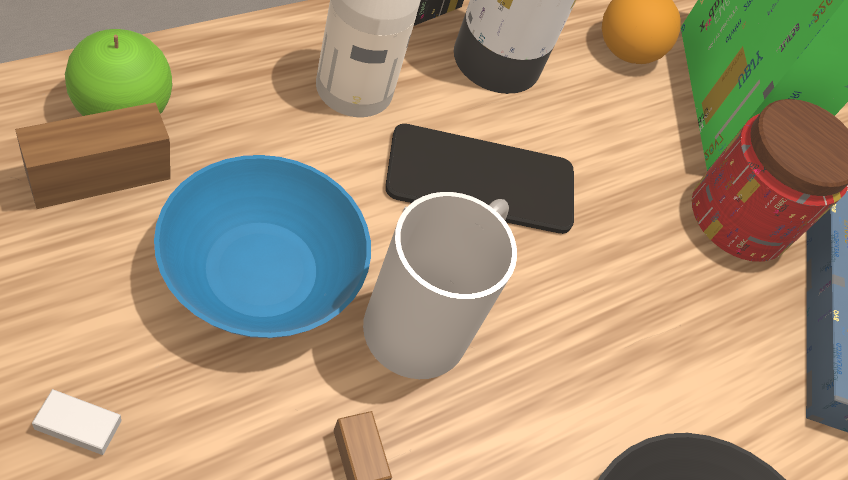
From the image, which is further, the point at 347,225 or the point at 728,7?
the point at 728,7

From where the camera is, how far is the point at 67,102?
0.633 m

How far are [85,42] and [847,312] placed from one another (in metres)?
0.557

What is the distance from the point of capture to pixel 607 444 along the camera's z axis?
58.3 cm

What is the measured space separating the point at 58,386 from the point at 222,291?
0.112 m

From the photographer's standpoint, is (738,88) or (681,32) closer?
(738,88)

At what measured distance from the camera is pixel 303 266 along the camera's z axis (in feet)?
1.967

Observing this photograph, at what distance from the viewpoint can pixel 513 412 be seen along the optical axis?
581mm

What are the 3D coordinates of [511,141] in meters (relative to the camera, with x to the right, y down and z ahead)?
(0.069, -0.077, 0.706)

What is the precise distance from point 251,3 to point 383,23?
1.123 metres

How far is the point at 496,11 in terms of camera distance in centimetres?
66.9

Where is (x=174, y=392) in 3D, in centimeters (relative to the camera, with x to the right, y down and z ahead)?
(-14.9, 9.1, 53.8)

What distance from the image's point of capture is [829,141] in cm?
63.4

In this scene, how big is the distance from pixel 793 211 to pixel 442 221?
10.30 inches

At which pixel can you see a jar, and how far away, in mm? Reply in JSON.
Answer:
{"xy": [773, 180], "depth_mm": 624}

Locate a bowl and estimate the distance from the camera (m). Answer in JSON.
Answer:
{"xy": [262, 246], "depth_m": 0.601}

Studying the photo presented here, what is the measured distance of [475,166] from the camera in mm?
673

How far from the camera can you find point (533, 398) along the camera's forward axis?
0.589 metres
